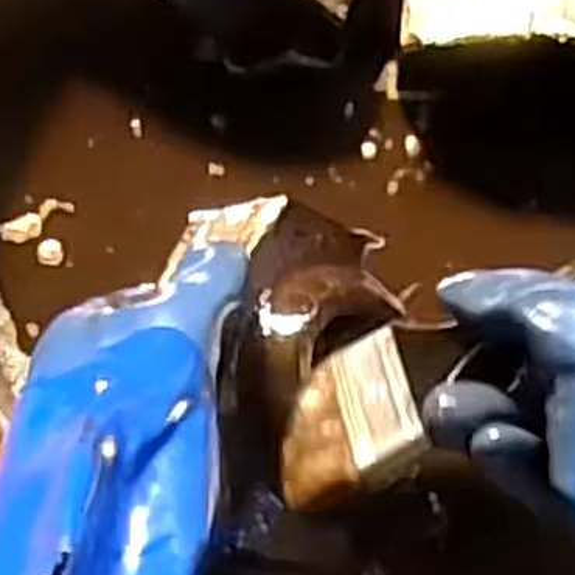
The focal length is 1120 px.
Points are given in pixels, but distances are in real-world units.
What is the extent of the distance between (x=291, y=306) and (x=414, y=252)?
0.085 meters

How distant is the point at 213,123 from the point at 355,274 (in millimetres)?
115

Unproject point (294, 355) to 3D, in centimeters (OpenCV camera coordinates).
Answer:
(0.3, 2.9, 49.0)

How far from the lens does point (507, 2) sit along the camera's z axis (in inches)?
21.08

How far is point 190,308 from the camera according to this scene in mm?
439

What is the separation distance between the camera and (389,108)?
583 millimetres

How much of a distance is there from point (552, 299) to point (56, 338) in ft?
0.653

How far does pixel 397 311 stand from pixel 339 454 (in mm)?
110

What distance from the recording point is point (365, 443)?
0.449m

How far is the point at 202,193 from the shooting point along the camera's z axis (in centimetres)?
57.4

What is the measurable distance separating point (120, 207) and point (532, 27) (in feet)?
0.731

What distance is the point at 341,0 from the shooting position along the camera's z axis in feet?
1.812

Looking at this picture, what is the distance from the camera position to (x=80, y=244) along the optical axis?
0.567 metres

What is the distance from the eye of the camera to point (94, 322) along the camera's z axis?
0.459m

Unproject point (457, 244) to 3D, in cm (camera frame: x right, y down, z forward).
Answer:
(8.6, -2.2, 55.9)

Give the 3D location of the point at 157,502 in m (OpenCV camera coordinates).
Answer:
(-0.041, 0.068, 0.367)

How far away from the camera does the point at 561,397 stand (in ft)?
1.312
